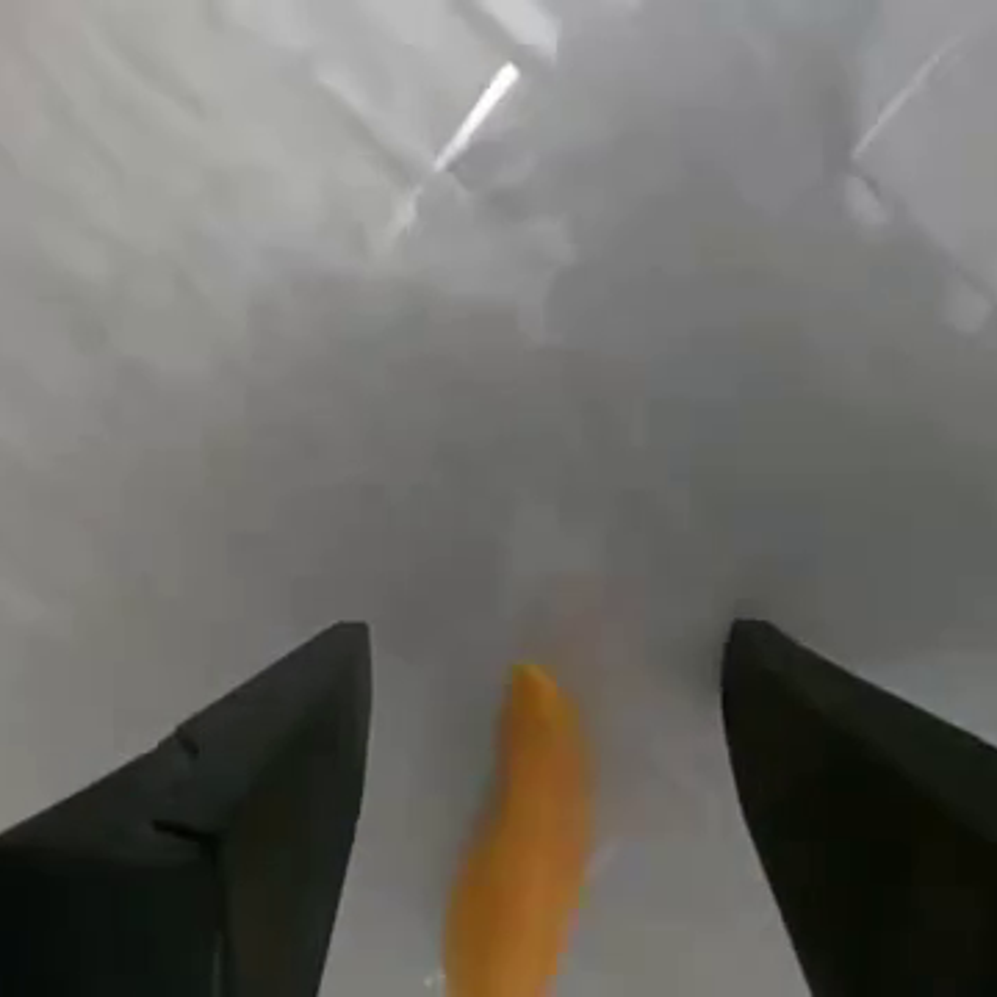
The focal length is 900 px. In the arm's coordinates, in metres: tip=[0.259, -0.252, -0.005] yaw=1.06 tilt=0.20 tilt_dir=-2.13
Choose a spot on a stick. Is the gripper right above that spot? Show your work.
Stick: at (524, 826)
Where the gripper would land: (554, 654)
Offset right in the image ≈ -0.003 m
Offset up in the image ≈ -0.021 m
Image right, in the arm's axes = (cos(yaw), sin(yaw)) = (cos(1.06), sin(1.06)) = (0.489, 0.872)
Image up, in the arm's axes = (-sin(yaw), cos(yaw)) = (-0.872, 0.489)
Move = offset right * image right + offset up * image up = -0.003 * (0.489, 0.872) + (-0.021) * (-0.872, 0.489) = (0.017, -0.013) m
New position = tip + move = (0.259, -0.252) + (0.017, -0.013) = (0.276, -0.265) m
Length of the move = sqrt(0.017^2 + (-0.013)^2) = 0.021 m
Lined up (within 0.02 m)? 0.021 >= 0.02, so no
